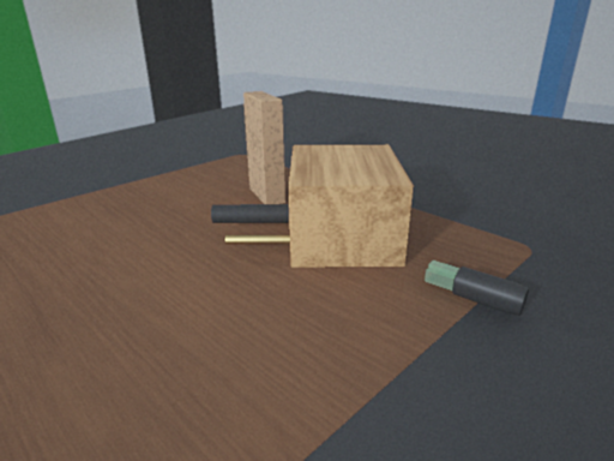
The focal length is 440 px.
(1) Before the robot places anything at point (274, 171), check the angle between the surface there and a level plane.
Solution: 90°
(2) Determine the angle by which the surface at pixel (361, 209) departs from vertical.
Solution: 0°
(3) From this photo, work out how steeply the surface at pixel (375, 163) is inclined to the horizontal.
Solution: 0°
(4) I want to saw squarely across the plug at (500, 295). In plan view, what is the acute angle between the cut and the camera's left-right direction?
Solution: 53°
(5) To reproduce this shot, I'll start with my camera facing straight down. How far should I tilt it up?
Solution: 64°
